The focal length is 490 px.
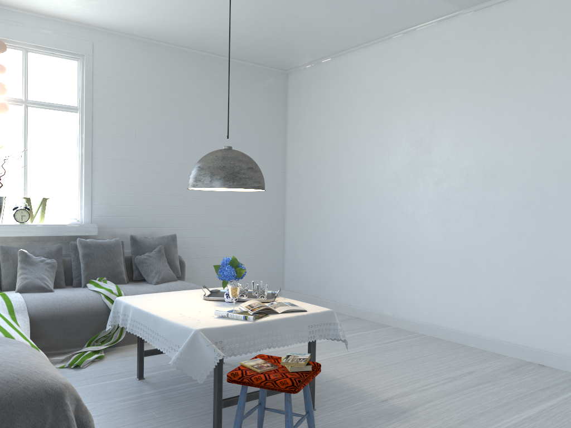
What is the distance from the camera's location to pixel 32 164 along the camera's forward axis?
587 centimetres

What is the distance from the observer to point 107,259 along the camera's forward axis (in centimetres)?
573

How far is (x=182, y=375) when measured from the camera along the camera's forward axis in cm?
425

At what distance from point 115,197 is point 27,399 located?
161 inches

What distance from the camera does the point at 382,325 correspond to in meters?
6.26

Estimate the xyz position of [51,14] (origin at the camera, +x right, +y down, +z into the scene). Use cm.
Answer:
(-275, -244, 580)

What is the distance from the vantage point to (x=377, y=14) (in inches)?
221

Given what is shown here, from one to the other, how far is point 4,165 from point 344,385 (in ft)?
14.8

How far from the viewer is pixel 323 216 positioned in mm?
7298

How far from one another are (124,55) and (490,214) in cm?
489

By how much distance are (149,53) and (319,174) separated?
2894 millimetres

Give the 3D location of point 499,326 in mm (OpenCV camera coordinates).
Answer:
(2221, 1071, 5121)

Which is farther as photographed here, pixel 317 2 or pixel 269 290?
pixel 269 290

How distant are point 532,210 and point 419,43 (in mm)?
2437

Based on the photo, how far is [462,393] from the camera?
3.97 m

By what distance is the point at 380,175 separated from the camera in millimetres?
6416

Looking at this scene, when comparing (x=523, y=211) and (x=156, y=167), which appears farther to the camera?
(x=156, y=167)

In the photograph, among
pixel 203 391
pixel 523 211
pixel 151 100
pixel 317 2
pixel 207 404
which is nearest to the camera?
pixel 207 404

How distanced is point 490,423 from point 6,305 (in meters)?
4.22

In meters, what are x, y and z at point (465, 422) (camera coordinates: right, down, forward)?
(1.24, 1.38, 3.42)

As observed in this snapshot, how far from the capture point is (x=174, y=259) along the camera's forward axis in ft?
20.8

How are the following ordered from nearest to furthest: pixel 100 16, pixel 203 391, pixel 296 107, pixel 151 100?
pixel 203 391 → pixel 100 16 → pixel 151 100 → pixel 296 107
